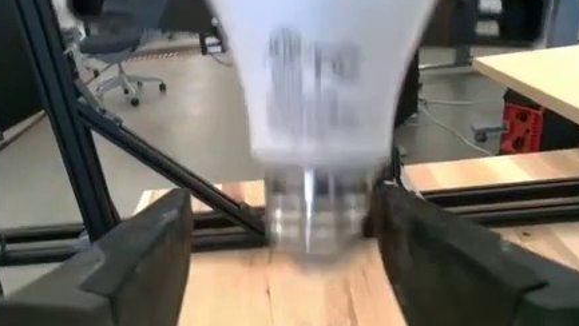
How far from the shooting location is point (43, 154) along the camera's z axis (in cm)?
264.2

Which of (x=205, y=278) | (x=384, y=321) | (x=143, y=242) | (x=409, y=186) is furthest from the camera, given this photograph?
(x=409, y=186)

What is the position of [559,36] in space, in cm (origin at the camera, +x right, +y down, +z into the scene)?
(124.7, -59.0, 212.3)

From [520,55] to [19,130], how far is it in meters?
3.242

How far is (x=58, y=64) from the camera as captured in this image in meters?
0.472

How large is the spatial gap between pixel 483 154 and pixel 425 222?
223.0 cm

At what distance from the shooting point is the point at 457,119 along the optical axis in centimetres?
252.1

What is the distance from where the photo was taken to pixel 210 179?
7.141ft

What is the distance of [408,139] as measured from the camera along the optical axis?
2366 millimetres

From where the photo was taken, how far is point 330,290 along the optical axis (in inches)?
20.06

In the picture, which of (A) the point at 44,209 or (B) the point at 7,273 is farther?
(A) the point at 44,209

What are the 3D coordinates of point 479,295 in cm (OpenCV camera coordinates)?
(2.9, 2.1, 7.2)

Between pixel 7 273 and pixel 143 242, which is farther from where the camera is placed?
pixel 7 273

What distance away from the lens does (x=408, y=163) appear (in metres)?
2.132

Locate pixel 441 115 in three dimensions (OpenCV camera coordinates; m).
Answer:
(0.864, -0.275, 2.579)

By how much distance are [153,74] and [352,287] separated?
12.554ft

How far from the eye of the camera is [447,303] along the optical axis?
80 millimetres

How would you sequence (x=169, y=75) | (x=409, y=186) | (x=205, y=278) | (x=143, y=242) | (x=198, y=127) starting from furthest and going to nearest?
1. (x=169, y=75)
2. (x=198, y=127)
3. (x=409, y=186)
4. (x=205, y=278)
5. (x=143, y=242)

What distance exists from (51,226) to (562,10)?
2.268m

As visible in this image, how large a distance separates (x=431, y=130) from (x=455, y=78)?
893mm

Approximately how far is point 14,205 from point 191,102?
1491 millimetres

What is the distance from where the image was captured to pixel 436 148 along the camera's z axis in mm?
2231

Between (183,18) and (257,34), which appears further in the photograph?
(183,18)
